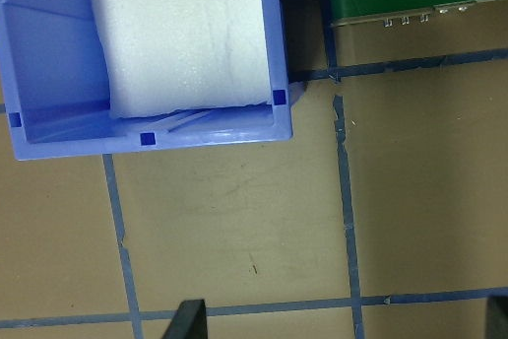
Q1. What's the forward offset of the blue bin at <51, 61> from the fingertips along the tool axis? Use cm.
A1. The blue bin at <51, 61>: 20.8 cm.

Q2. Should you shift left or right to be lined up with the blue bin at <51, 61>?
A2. Hmm, left.

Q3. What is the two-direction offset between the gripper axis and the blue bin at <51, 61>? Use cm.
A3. The gripper should go 21.4 cm to the left and 10.0 cm up.

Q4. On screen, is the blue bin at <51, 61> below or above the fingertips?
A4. In the image, the blue bin at <51, 61> is above the fingertips.

